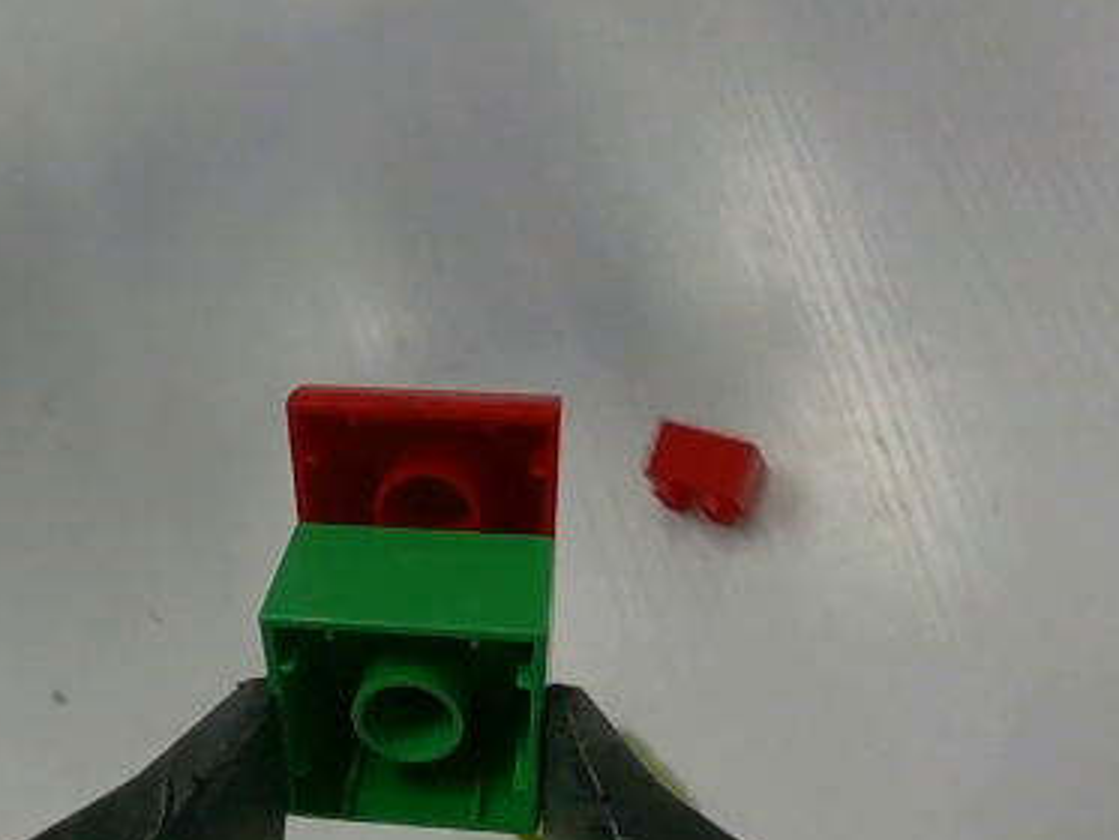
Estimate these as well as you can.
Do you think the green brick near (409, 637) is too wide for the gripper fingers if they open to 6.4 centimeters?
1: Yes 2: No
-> 2
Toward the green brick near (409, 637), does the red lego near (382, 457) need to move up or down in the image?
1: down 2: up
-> 1
